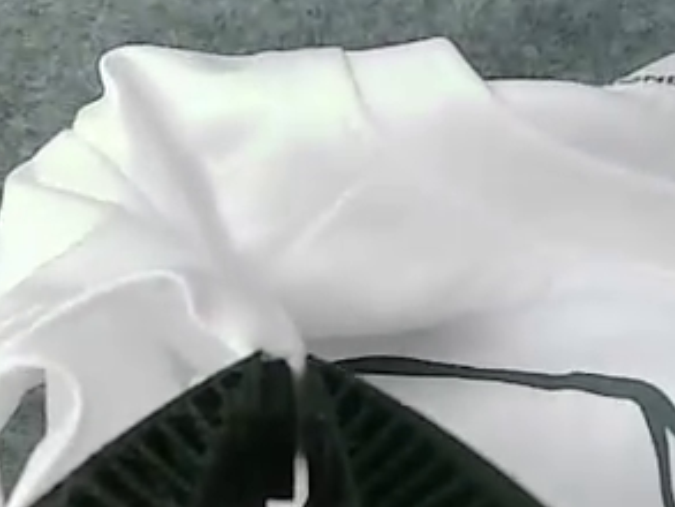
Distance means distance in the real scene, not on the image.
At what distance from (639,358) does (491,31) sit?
0.215ft

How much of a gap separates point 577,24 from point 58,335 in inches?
4.11

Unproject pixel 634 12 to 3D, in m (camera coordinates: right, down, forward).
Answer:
(0.053, -0.043, 0.183)

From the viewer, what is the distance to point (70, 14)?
21.5cm

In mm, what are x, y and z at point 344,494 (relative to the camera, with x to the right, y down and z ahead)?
(1, 25, 110)

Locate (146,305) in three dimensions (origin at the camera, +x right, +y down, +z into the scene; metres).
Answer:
(-0.028, 0.008, 0.155)

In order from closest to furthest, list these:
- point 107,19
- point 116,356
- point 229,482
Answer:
point 229,482 → point 116,356 → point 107,19

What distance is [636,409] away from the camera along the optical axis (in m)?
0.166

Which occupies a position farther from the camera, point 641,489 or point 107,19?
point 107,19

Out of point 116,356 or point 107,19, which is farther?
point 107,19

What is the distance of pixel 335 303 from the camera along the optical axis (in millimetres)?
166

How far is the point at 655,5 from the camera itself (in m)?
0.182

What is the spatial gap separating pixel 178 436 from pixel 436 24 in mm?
108

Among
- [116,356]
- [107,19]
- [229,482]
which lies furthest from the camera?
[107,19]

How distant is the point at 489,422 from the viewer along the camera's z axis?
0.552 ft

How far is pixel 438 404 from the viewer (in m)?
0.169

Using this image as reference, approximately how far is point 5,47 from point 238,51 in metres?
0.052

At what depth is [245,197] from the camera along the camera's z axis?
0.536ft

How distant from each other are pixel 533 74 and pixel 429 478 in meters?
0.103

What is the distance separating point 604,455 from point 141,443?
8.4 centimetres

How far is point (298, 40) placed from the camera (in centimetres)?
20.1

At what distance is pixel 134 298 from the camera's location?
155mm

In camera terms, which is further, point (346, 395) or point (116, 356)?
point (116, 356)
